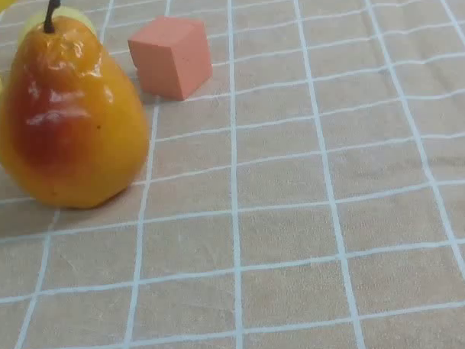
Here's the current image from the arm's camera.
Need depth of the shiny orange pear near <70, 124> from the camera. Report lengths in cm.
31.9 cm.

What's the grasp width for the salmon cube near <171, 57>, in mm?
47 mm.

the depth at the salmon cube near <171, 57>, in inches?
16.0 in.

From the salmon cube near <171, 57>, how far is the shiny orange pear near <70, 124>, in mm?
111 mm.

